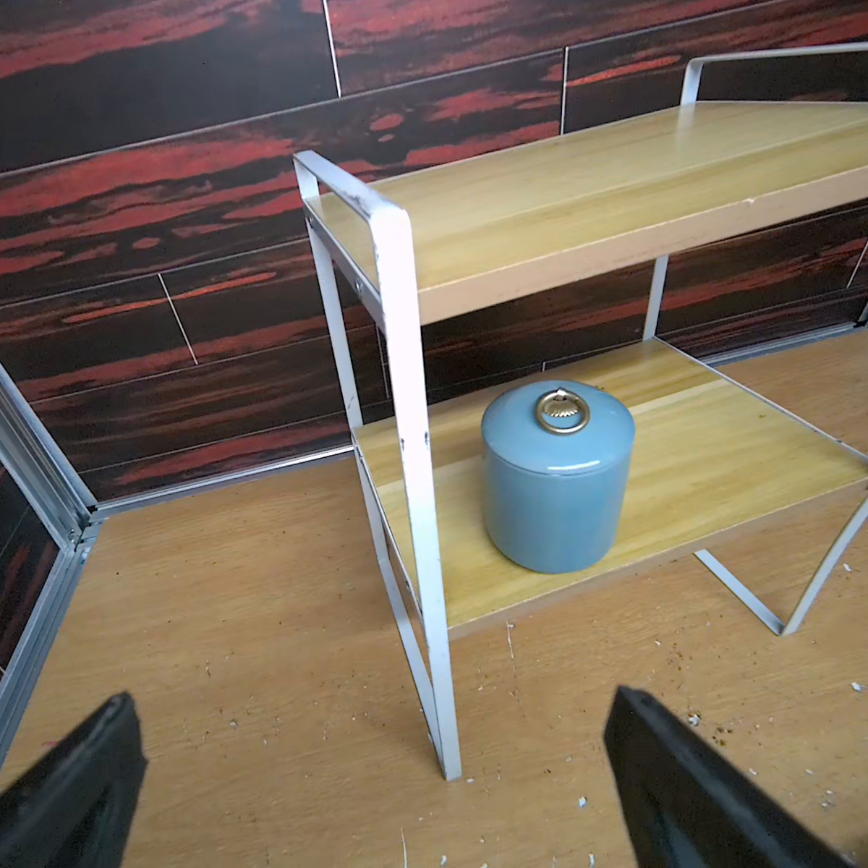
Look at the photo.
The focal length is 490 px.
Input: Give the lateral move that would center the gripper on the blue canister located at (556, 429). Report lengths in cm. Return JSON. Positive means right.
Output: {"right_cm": 8.8}
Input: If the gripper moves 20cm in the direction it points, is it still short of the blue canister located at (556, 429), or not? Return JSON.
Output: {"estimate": false}
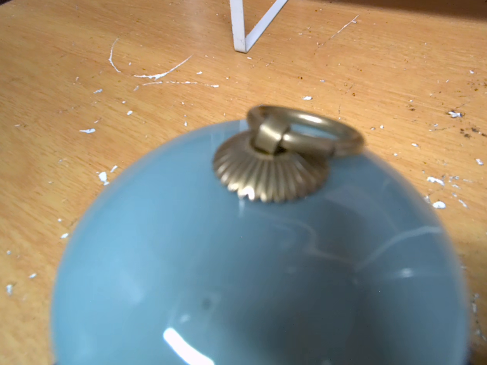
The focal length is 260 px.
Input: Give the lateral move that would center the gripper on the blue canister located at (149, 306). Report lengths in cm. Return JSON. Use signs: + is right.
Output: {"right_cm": -3.3}
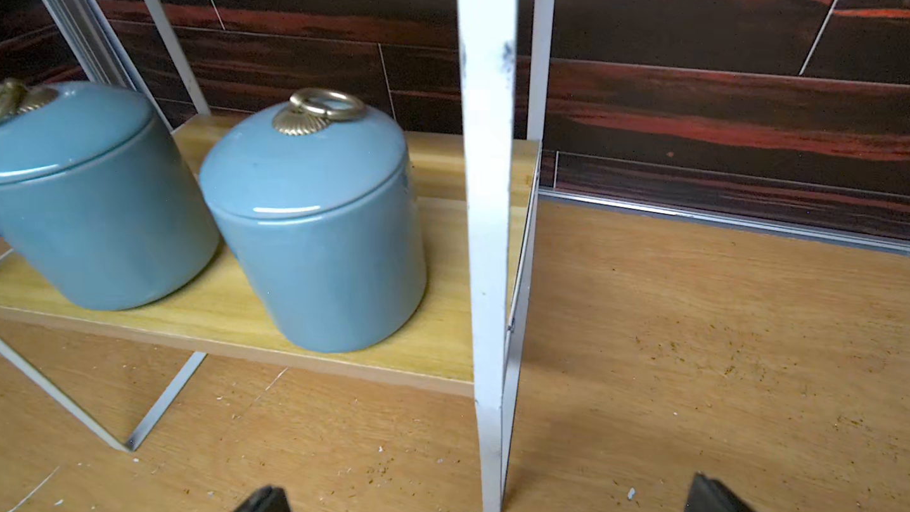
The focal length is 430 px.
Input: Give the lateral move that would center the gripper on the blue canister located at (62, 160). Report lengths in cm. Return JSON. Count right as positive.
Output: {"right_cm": -16.3}
